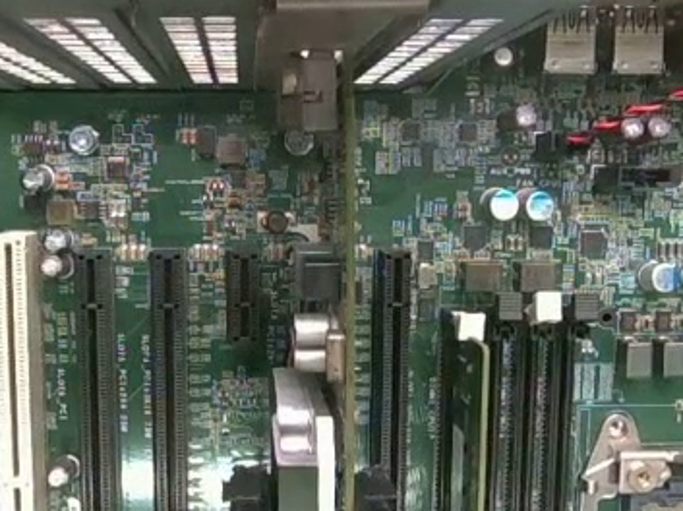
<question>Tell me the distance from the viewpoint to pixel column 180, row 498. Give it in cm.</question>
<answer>about 21.3 centimeters</answer>
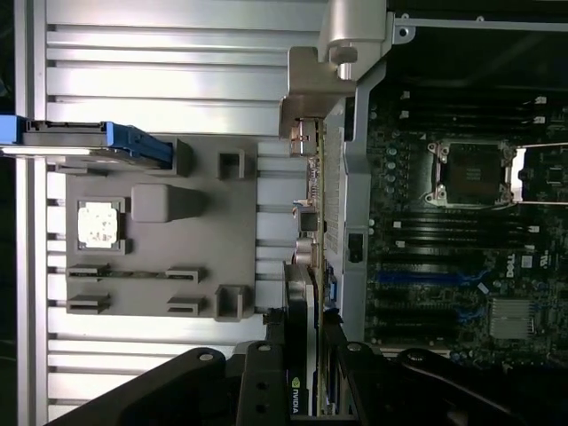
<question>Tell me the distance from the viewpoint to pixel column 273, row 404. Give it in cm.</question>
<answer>about 7.6 centimeters</answer>
